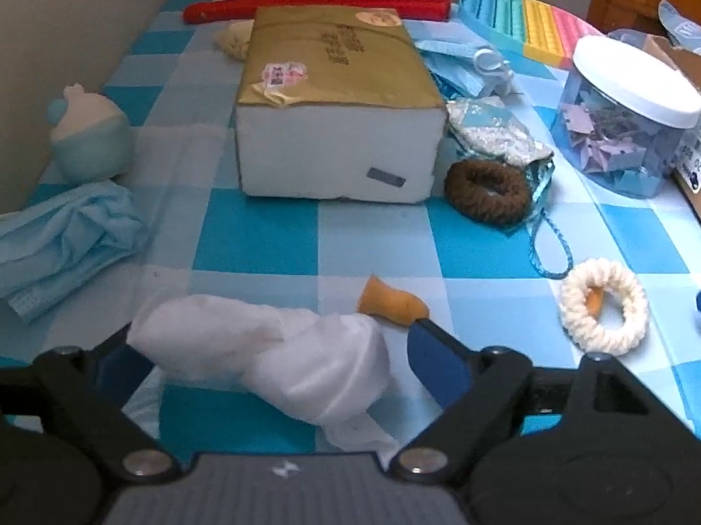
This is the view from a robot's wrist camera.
**Suppose the frame gets spun around a half turn. Would the brown scrunchie at (486, 190) then be to the right or left of the gold tissue pack at (334, 105)?
[A] left [B] right**
A

**A crop window is centered on the small plush toy at (89, 138). To re-center it on the rainbow pop toy at (523, 20), which way should it slide, left or right?
[A] right [B] left**
A

**In a mirrored, selfie-style preview of this shot, which way from the rainbow pop toy at (523, 20) is the small plush toy at (89, 138): left or right?
[A] left [B] right**
B

**In a depth map where nearer surfaces are rendered brighter, which of the rainbow pop toy at (523, 20) or the small plush toy at (89, 138) would appear darker?
[A] the rainbow pop toy [B] the small plush toy**
A

**Moving the brown scrunchie at (486, 190) which way, left or right, would make it more off-centre in the picture?
[A] left [B] right**
B

